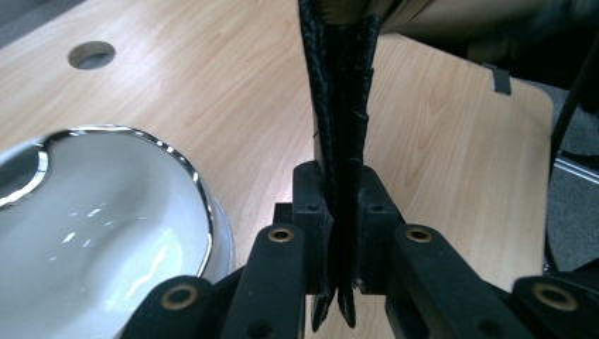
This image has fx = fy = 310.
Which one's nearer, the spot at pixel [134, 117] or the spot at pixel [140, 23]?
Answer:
the spot at pixel [134, 117]
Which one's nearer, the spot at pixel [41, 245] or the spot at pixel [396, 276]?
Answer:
the spot at pixel [396, 276]
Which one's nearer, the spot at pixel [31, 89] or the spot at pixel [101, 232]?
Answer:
the spot at pixel [101, 232]
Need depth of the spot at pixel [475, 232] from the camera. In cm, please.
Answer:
about 27.9 cm
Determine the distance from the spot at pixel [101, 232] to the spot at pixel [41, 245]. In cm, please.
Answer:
about 3.9 cm
